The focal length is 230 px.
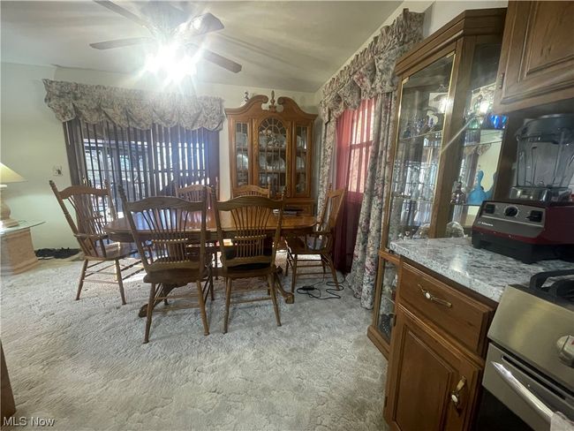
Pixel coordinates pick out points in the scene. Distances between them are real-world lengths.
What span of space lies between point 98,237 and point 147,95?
6.96 feet

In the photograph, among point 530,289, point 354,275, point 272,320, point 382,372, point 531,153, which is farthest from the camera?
point 354,275

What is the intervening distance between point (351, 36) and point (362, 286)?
7.56 ft

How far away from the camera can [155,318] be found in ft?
6.31

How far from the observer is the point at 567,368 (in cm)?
44

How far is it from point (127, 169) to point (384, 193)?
3.42 meters

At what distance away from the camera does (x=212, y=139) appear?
350 centimetres

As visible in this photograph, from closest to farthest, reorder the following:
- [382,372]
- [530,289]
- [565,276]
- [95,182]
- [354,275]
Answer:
[530,289] < [565,276] < [382,372] < [354,275] < [95,182]

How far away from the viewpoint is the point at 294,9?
70.0 inches

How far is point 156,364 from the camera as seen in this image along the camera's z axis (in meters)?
1.47

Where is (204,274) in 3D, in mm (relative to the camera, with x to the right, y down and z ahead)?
(-641, 456, 1813)

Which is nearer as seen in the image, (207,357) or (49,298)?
(207,357)

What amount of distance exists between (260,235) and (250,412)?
103cm

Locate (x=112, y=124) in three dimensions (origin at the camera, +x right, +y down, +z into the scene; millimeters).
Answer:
(-2393, -1242, 3203)

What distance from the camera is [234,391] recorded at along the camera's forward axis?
1291 mm

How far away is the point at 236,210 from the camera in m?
1.66

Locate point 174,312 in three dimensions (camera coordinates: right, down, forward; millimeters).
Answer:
(-968, 831, 2008)

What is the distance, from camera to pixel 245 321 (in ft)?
6.16

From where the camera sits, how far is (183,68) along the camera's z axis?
197 centimetres

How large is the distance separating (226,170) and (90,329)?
8.16 ft

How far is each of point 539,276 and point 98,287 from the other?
319cm

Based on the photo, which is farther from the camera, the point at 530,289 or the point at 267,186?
the point at 267,186

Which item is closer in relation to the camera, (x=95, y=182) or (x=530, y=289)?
(x=530, y=289)
